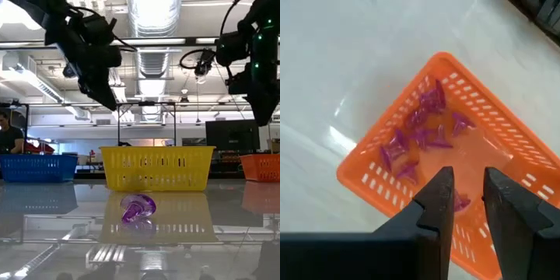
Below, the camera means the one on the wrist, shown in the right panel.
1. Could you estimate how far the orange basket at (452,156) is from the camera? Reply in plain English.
Close to 239 mm.
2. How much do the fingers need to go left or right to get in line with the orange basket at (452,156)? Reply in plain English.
9 mm to the left to line up with the orange basket at (452,156).
